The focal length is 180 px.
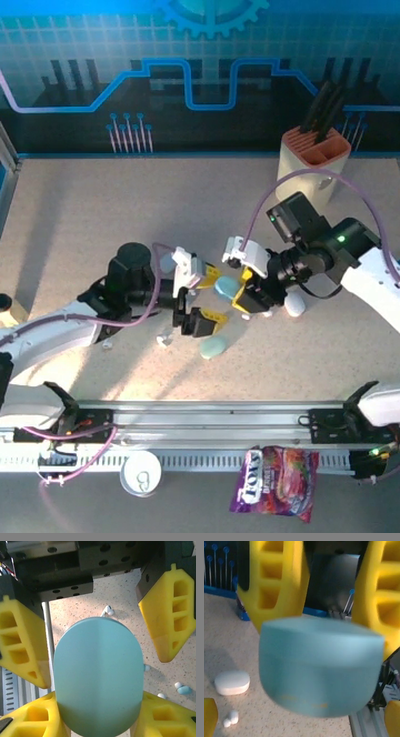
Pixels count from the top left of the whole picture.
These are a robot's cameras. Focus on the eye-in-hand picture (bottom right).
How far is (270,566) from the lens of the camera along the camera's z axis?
0.262ft

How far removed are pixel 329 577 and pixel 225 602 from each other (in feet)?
1.161

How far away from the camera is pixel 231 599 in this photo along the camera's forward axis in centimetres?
59.7

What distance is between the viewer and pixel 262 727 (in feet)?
0.935

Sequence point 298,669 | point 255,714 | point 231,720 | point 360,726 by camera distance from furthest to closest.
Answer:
point 360,726 > point 255,714 > point 231,720 > point 298,669

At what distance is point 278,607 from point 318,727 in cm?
28.2

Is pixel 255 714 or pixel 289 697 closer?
pixel 289 697

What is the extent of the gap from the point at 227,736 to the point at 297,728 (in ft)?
0.354

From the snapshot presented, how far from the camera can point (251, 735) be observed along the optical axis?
0.271m

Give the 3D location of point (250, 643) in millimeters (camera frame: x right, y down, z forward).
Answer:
(-125, 10, 444)

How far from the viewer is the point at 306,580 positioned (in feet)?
0.319

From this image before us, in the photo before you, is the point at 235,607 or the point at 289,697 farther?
the point at 235,607

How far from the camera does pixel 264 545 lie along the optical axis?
0.079m

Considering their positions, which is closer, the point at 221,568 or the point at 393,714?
the point at 393,714

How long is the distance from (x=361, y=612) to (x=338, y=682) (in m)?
0.044

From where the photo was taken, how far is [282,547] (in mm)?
84

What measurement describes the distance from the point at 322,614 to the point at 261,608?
2.028ft

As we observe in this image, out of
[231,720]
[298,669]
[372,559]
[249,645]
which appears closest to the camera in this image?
[298,669]

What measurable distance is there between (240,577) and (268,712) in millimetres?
275

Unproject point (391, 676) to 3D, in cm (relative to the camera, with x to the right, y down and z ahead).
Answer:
(22.3, 9.4, 45.8)

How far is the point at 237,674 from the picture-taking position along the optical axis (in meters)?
0.324

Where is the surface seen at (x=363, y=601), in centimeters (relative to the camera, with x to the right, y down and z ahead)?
(2.5, -1.5, 7.6)

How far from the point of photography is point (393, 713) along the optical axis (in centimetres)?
8.5
